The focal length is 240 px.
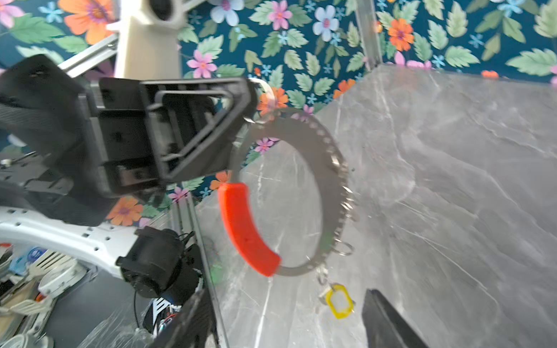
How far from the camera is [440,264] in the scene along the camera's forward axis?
0.322 meters

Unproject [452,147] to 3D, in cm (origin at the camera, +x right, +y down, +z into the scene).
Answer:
(32.1, -4.6, 43.4)

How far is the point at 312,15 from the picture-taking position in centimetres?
68.2

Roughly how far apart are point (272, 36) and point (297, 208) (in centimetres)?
46.0

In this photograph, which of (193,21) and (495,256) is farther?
(193,21)

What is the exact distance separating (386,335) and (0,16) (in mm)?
729

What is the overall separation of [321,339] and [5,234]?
44.8cm

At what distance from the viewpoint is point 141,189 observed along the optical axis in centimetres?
16.3

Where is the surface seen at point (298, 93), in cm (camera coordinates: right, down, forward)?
(6.6, -24.5, 76.5)

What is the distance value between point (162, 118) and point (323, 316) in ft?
1.059

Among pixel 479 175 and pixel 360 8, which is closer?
pixel 479 175

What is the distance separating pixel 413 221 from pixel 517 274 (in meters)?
0.126

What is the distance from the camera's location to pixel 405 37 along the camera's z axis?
0.669 meters

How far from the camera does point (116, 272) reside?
375 mm

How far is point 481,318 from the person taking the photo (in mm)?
270

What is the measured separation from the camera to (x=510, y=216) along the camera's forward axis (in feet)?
1.054

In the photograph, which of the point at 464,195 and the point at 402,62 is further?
the point at 402,62

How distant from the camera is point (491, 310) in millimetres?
270

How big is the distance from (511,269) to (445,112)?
32.2 centimetres

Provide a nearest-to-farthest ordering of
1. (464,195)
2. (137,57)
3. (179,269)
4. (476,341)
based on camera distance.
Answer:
(137,57), (476,341), (464,195), (179,269)

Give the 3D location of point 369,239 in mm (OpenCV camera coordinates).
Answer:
(148, 99, 390)

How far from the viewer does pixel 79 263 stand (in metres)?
0.645

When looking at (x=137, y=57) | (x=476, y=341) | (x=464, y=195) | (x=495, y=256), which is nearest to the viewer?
(x=137, y=57)
